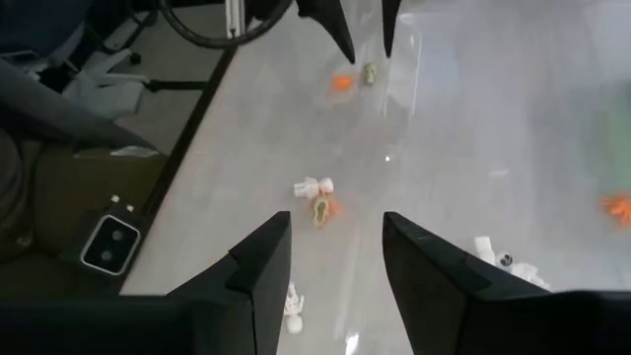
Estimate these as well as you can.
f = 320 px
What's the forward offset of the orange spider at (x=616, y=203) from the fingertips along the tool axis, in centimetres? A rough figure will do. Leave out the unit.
11
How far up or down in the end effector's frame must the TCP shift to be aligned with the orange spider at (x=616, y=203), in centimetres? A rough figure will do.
down by 4
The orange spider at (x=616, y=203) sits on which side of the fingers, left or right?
right
